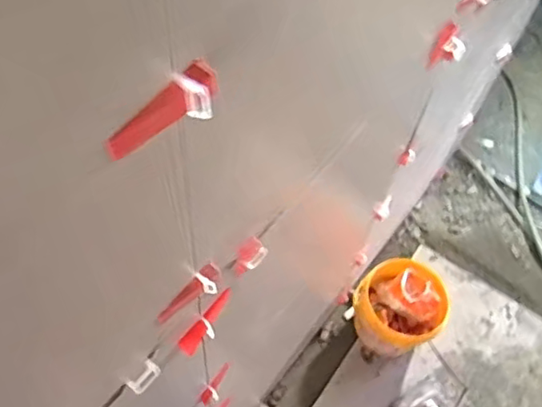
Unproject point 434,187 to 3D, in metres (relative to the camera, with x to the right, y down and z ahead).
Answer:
(0.583, -0.059, 2.092)

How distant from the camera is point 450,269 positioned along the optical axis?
196.9 cm

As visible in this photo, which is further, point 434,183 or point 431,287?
point 434,183

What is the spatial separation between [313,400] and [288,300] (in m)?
0.29

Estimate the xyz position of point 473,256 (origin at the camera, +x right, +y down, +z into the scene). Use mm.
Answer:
(673, 176, 1957)

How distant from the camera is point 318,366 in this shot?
5.700ft

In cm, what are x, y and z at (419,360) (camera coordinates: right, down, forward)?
(45.1, 47.4, 179.6)

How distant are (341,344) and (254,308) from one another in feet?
0.95

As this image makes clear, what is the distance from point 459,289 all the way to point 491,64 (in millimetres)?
772

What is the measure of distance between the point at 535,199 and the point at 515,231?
14.2 cm

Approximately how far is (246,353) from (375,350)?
0.39 metres

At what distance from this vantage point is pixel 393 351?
1686 millimetres

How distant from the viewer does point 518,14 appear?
137.1 centimetres

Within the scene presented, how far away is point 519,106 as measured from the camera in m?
2.16

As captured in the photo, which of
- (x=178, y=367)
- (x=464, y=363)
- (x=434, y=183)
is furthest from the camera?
(x=434, y=183)

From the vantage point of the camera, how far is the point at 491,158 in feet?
6.95

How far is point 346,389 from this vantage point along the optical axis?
1.74m

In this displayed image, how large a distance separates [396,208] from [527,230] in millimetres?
448

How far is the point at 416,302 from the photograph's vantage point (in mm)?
1690

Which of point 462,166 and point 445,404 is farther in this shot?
point 462,166

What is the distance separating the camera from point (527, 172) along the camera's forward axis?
2.09m

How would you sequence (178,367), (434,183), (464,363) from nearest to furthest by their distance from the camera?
(178,367), (464,363), (434,183)

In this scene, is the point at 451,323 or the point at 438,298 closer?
the point at 438,298
